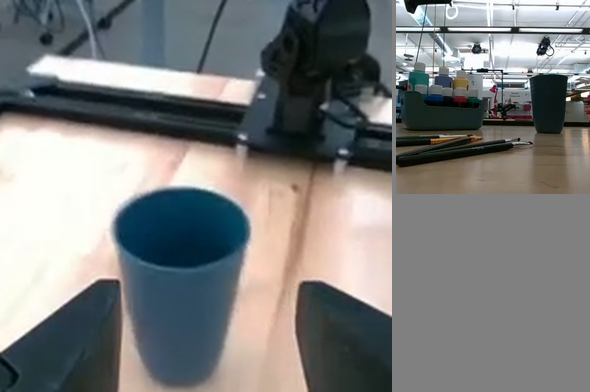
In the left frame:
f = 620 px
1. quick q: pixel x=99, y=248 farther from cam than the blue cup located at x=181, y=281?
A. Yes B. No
A
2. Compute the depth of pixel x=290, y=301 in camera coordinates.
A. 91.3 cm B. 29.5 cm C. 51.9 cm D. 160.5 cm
C
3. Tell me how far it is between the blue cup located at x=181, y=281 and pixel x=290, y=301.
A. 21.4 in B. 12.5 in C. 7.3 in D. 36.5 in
C
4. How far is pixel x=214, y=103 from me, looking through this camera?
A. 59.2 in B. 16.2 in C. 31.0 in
C
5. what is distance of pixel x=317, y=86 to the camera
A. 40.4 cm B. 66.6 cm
B
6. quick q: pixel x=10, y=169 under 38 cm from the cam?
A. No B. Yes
A
